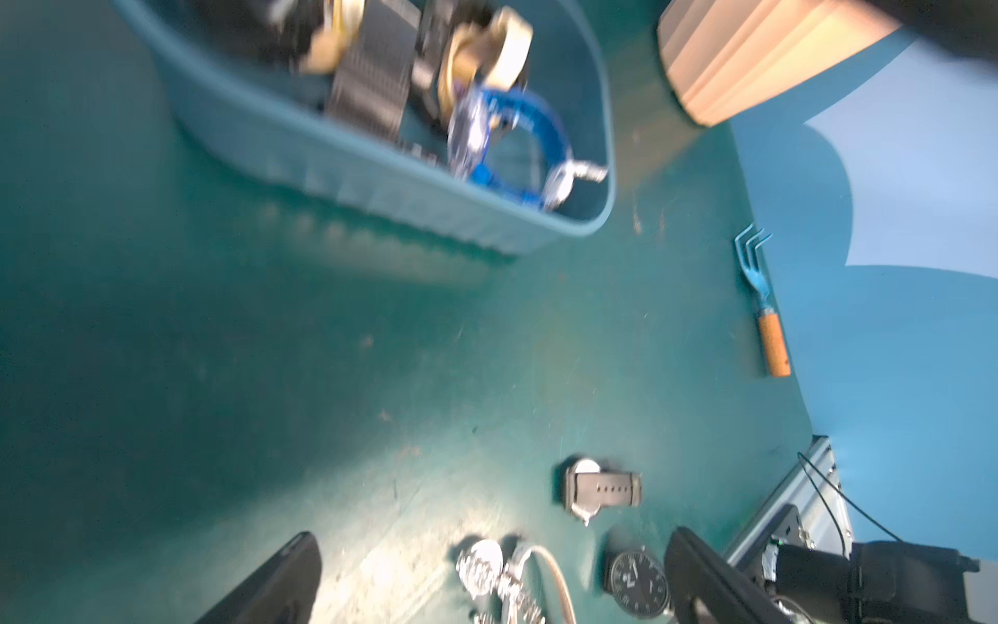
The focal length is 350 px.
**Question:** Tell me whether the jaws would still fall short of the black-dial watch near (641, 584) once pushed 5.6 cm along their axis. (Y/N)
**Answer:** Y

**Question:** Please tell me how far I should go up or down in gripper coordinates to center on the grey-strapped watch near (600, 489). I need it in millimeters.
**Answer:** 116 mm down

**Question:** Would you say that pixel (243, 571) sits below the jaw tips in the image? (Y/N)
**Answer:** Y

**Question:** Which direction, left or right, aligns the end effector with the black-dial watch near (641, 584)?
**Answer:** right

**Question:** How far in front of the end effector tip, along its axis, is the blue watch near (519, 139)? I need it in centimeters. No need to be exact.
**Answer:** 24 cm

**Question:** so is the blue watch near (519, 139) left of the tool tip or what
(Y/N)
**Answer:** N

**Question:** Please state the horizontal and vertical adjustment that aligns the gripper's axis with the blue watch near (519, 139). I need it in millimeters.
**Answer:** 20 mm right / 90 mm up

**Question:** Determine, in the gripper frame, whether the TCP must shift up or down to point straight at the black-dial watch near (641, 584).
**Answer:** down

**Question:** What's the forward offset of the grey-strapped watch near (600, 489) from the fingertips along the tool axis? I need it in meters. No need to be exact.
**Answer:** 0.11 m

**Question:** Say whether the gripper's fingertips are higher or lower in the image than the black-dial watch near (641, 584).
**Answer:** higher

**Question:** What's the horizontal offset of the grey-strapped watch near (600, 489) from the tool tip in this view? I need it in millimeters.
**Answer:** 75 mm right

